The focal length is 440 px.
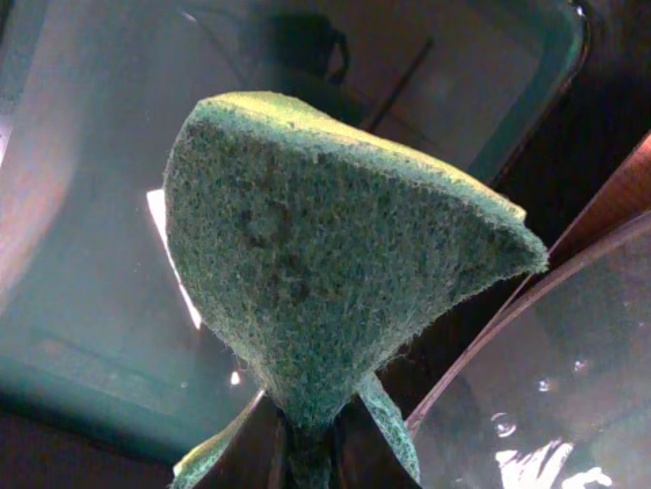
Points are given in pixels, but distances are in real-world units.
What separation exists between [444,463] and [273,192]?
22.1 cm

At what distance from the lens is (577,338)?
0.205 meters

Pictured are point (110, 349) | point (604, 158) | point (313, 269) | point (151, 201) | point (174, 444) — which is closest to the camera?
point (313, 269)

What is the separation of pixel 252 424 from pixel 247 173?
40mm

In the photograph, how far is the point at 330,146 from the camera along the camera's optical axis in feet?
0.206

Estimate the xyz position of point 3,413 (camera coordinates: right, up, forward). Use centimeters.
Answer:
(-14.5, -7.6, 19.0)

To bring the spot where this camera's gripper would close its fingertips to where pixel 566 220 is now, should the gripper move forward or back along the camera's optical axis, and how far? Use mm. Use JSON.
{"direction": "forward", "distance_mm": 44}

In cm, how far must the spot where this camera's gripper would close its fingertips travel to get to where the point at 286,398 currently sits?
1.9

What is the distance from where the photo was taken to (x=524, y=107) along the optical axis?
6.31 inches

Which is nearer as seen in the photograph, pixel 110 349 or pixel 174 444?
pixel 110 349

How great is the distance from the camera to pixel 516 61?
6.04 inches

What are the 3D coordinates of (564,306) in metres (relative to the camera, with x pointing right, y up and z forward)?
(0.105, -0.027, 0.197)

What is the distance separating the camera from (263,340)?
74 mm

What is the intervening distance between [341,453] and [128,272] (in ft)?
0.446

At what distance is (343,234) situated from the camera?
0.066 metres

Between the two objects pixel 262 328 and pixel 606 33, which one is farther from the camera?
pixel 606 33

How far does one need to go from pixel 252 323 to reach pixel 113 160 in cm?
11.1

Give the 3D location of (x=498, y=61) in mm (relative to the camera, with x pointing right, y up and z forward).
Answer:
(59, 63, 153)

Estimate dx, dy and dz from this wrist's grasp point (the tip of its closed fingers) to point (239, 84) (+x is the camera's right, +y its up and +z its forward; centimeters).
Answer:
(-2.4, 8.8, 5.3)

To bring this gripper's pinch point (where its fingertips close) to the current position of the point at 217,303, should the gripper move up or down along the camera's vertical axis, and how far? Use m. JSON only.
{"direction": "up", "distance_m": 0.024}

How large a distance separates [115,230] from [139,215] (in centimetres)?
1.1

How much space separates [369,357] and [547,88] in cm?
13.2

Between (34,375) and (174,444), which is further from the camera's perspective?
(174,444)

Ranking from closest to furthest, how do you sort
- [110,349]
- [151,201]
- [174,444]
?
[151,201], [110,349], [174,444]

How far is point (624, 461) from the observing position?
0.244 meters

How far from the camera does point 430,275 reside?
2.82 inches

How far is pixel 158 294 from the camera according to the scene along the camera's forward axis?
0.177 metres
